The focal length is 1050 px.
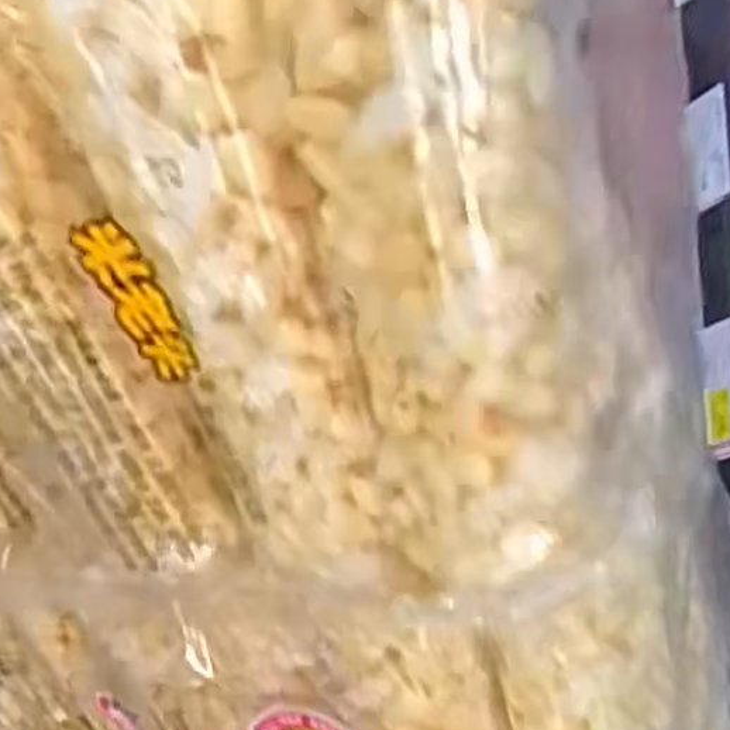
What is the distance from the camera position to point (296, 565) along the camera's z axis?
0.170m

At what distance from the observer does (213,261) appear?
0.135 m

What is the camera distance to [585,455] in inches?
5.85

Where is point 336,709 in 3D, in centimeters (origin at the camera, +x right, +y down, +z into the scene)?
(-0.5, 6.5, 19.2)

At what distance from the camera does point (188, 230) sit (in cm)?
13.3

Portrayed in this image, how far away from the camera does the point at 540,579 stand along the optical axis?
15.3 centimetres

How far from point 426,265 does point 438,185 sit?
10mm

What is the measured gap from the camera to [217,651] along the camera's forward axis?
0.660ft

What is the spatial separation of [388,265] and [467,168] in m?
0.016

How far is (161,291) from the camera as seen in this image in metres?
0.138

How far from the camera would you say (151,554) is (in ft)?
0.577

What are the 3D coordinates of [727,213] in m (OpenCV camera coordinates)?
(0.263, -0.107, 0.831)

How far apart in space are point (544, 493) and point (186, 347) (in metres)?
0.052

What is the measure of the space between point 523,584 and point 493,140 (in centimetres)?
6.5

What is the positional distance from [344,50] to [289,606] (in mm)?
98

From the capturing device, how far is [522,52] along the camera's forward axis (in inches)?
4.69

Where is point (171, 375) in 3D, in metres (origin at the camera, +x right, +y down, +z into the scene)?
(-0.028, 0.002, 0.148)

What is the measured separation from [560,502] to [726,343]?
27.07 inches
